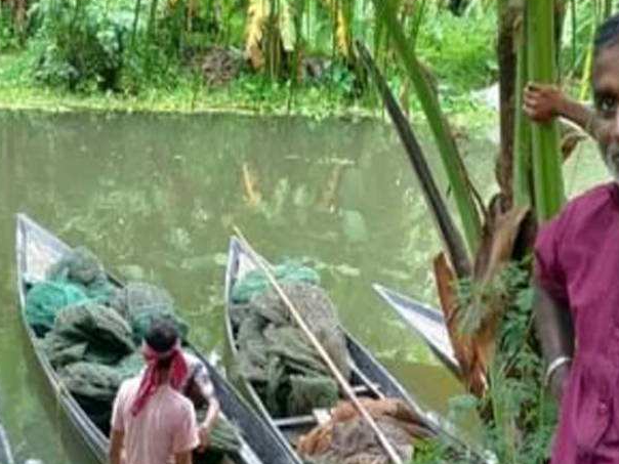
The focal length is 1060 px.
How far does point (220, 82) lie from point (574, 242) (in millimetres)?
12217

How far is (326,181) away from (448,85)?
268cm

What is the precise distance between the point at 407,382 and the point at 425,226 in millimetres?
3794

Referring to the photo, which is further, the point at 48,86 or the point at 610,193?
the point at 48,86

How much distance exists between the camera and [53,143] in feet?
42.8

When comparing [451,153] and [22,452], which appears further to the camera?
[22,452]

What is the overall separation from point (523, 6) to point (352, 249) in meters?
8.30

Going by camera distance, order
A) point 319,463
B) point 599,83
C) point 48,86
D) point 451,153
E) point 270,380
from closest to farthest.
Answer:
point 599,83 < point 451,153 < point 319,463 < point 270,380 < point 48,86

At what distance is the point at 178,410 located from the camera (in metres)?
3.61

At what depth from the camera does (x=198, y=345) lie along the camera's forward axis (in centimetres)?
751

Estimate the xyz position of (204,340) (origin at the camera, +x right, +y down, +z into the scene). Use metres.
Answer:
(-0.76, 0.78, 7.63)

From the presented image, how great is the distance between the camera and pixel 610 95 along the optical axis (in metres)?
1.27

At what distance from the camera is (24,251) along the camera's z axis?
765cm

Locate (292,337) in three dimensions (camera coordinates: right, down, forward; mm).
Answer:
(-99, 615, 6184)

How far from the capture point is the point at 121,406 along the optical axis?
12.1 ft

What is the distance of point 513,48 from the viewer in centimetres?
167

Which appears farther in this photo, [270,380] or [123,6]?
[270,380]

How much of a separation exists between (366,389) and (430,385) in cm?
118

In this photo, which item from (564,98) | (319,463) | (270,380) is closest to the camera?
(564,98)

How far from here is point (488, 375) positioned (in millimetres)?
1732

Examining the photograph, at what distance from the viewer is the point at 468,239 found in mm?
1845

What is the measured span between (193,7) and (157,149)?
1142 centimetres

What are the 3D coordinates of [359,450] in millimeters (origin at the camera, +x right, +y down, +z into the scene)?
(224, 989, 4822)
